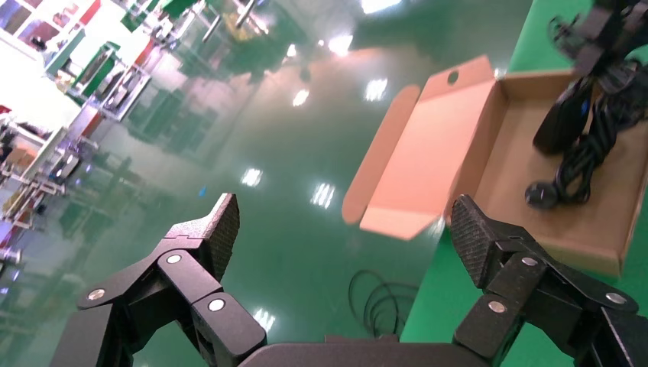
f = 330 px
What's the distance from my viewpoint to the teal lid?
I can't spot any teal lid.
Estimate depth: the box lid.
51.5 centimetres.
